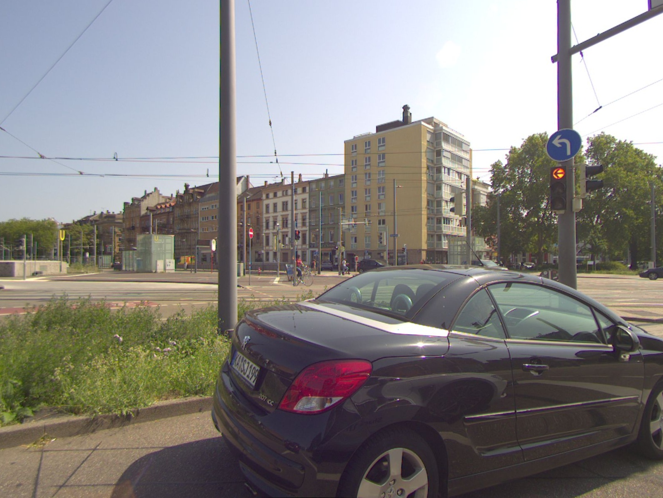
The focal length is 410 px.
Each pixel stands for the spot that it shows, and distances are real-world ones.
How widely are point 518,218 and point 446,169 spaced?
14198 mm

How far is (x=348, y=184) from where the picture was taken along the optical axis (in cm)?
7497

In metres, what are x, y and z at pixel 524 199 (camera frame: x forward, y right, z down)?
(62.94, 28.98, -7.06)

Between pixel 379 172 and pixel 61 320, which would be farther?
pixel 379 172

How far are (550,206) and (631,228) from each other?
66.8 metres

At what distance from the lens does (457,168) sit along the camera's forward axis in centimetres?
7351

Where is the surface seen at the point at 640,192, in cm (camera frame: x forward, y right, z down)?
(5907, 4283, -747)

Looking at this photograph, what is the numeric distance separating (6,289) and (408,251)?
5619cm

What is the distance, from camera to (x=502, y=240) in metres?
59.6

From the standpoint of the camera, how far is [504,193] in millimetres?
64886

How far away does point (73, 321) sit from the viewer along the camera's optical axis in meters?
5.53

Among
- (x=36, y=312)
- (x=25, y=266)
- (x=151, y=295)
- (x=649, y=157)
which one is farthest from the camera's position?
(x=649, y=157)

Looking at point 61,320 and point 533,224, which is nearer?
point 61,320

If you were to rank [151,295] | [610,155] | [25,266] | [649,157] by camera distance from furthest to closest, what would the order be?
1. [649,157]
2. [610,155]
3. [25,266]
4. [151,295]

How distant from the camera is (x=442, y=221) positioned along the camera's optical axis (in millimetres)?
69063

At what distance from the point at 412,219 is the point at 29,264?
51.3 m

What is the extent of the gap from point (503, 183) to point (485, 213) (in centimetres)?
754

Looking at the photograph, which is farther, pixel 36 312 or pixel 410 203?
pixel 410 203

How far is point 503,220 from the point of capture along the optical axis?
61.0 meters

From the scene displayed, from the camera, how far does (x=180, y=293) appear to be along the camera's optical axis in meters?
16.5

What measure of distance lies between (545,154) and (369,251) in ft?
209

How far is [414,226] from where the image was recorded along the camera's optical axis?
66.2 meters

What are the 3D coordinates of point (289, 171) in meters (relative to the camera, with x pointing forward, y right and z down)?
(29.96, -3.10, -5.49)
